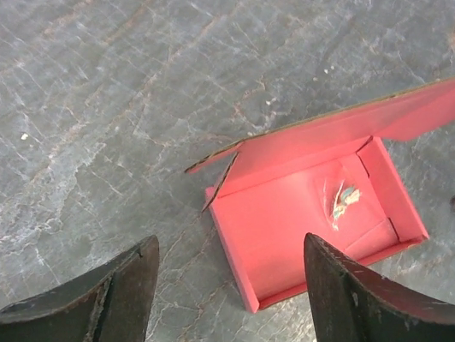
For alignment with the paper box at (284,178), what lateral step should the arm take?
Approximately 3.9 cm right.
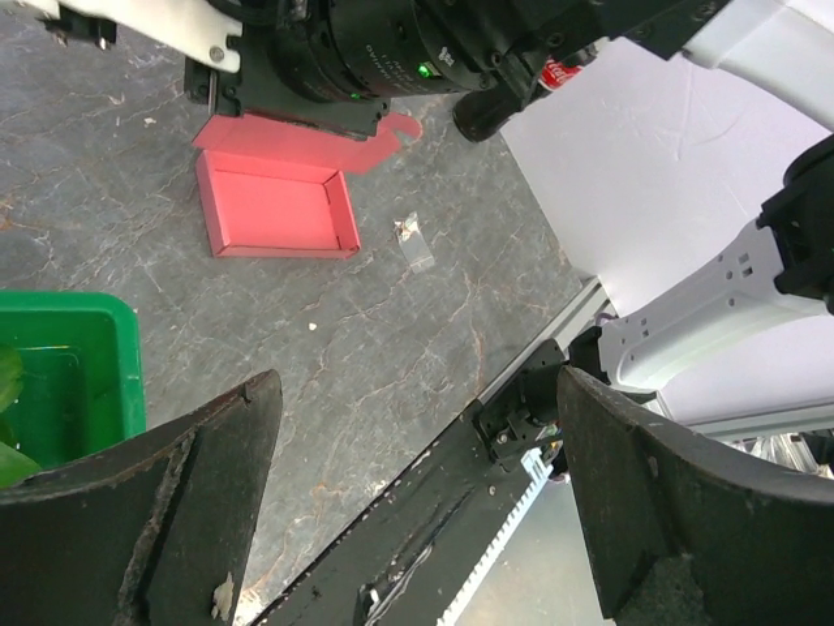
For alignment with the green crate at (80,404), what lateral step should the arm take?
Approximately 20.3 cm left.
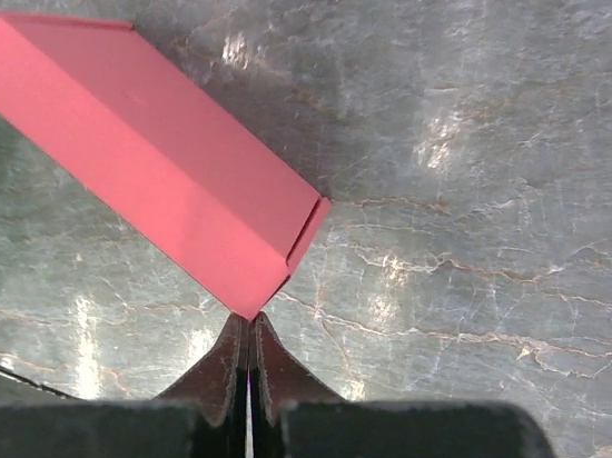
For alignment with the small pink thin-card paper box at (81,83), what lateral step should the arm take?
Approximately 5.2 cm left.
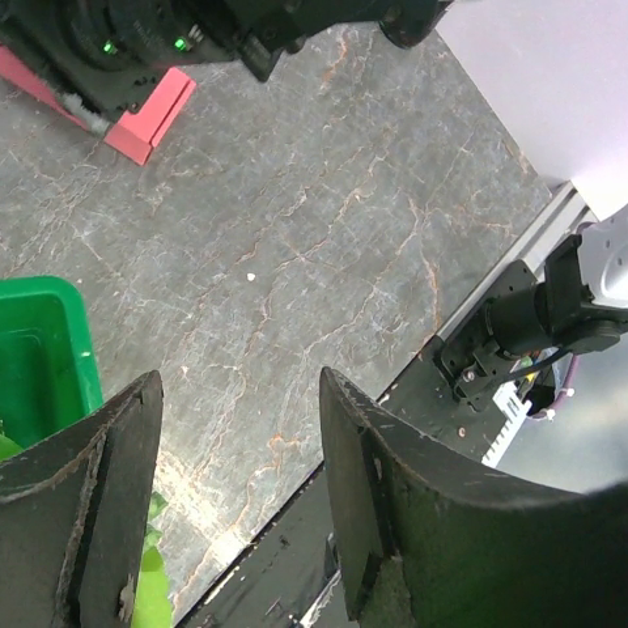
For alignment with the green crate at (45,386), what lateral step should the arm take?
Approximately 12.4 cm left.
